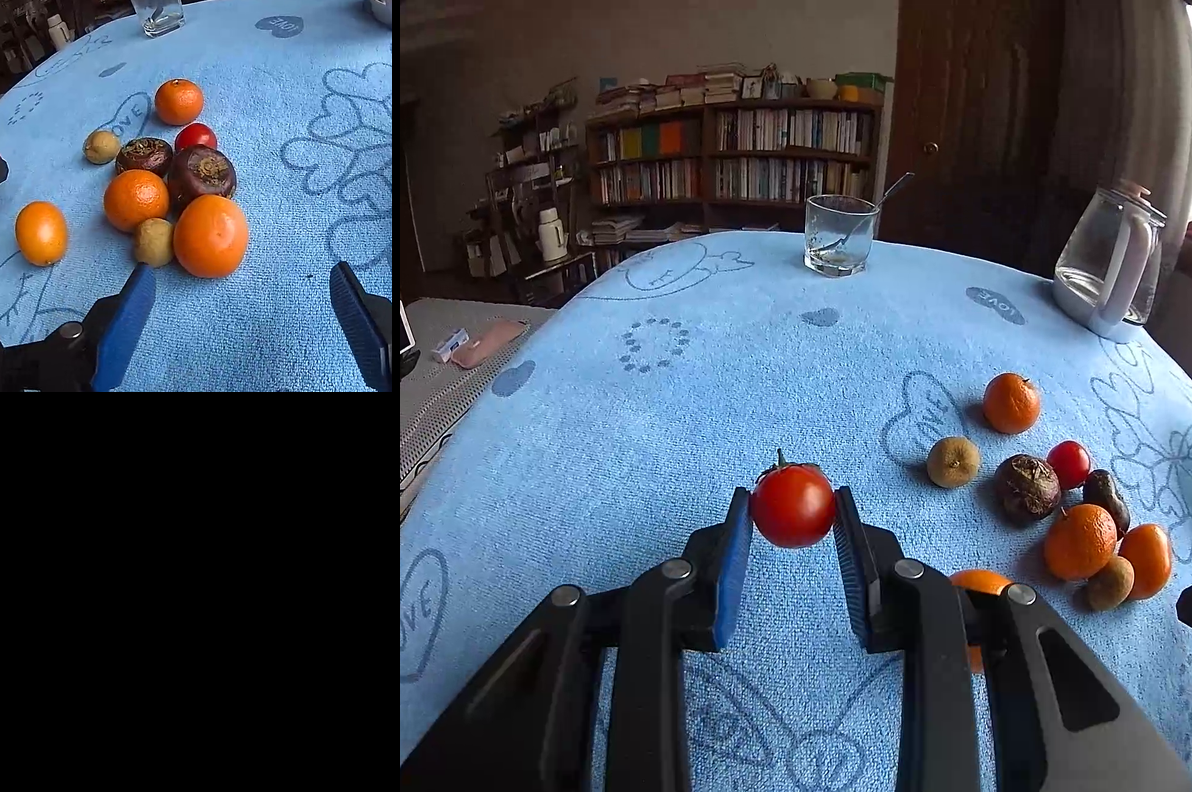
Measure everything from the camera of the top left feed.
> open gripper how much for the big orange located at (210, 236)? (Unit: metres) A rough figure will do. Tell me briefly.
I'd say 0.04 m.
> Quick one: the small tomato located at (195, 136) or the big orange located at (210, 236), which is farther out from the camera? Tell me briefly.
The small tomato is deeper.
> What distance is the spoon located at (158, 6) from the camera at? (Unit: metres) A rough figure will do. Tell me briefly.
Its depth is about 0.38 m.
